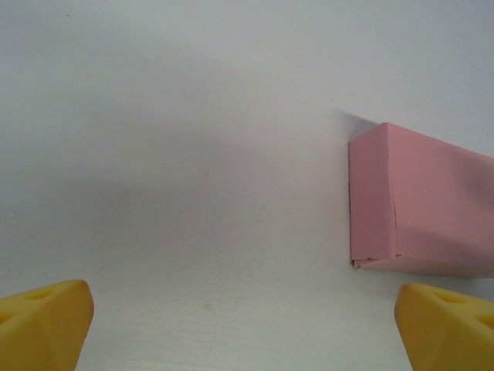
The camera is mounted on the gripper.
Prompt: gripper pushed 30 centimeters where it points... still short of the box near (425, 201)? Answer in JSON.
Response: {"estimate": false}

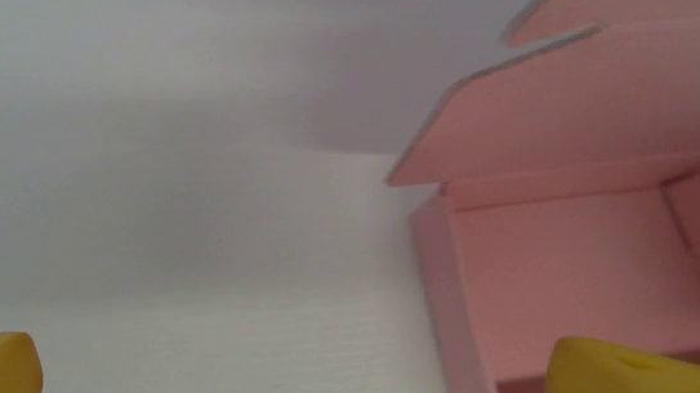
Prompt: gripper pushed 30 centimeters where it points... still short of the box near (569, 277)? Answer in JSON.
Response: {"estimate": false}

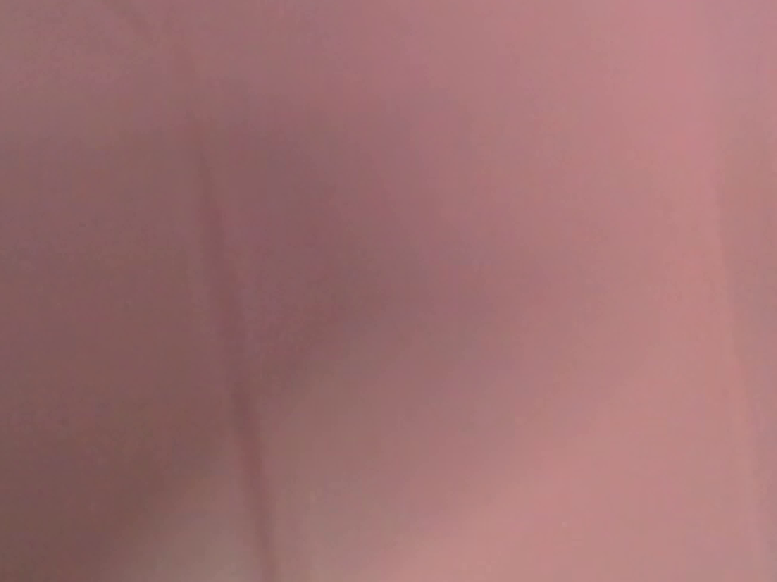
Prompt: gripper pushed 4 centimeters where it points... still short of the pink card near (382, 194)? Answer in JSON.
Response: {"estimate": true}

